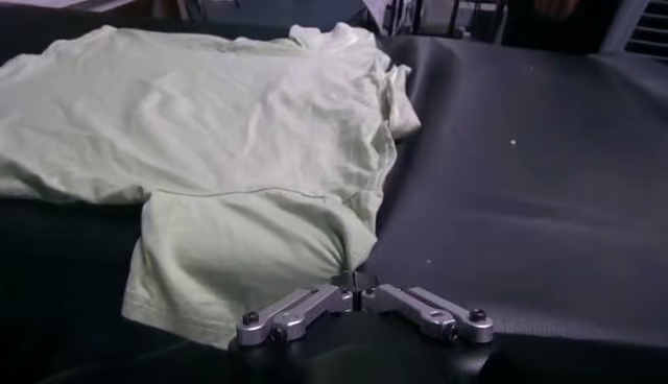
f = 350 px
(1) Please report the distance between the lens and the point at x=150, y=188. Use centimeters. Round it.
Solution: 29 centimeters
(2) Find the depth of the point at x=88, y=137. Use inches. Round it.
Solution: 14 inches
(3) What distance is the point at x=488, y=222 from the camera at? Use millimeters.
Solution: 294 millimeters
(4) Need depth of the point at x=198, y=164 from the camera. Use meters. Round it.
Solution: 0.33 meters
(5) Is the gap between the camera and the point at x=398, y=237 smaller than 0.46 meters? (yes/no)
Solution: yes
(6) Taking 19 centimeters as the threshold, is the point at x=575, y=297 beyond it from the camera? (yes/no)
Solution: yes
